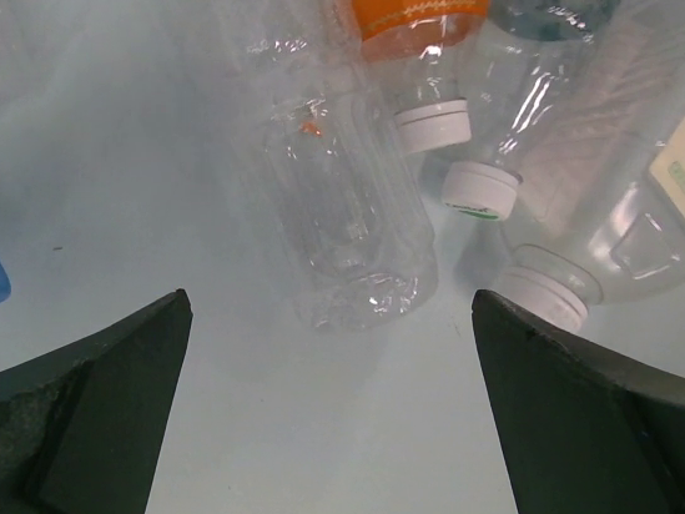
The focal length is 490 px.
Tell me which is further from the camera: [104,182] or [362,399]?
[362,399]

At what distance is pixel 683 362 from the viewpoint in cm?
32.2

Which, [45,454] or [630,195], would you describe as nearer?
[45,454]

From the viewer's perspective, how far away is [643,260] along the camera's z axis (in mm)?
205

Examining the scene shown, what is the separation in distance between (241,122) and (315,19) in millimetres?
49

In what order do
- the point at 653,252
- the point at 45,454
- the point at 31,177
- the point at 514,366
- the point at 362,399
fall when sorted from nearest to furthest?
1. the point at 45,454
2. the point at 514,366
3. the point at 31,177
4. the point at 653,252
5. the point at 362,399

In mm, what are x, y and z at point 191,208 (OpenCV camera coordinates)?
(-63, -20, 200)

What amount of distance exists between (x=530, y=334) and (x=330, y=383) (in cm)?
13.9

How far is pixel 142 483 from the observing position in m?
0.12

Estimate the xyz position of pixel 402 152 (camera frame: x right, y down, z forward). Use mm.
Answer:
(25, -43, 202)

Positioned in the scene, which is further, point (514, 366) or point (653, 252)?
point (653, 252)

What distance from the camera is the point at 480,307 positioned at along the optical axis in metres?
0.14

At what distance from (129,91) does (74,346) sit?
12.3 cm

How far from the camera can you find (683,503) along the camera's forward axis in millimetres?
61

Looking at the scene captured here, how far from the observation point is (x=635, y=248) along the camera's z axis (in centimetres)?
20.2

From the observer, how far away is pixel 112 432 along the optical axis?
103 millimetres

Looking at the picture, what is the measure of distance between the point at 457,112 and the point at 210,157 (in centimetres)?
10.2

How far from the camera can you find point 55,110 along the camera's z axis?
0.18 m

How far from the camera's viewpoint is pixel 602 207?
195 millimetres

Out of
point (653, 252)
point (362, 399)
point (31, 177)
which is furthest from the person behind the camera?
point (362, 399)

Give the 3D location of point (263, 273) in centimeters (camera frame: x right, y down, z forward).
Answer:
(-3.4, 0.7, 21.4)

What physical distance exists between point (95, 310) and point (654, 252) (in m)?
0.23
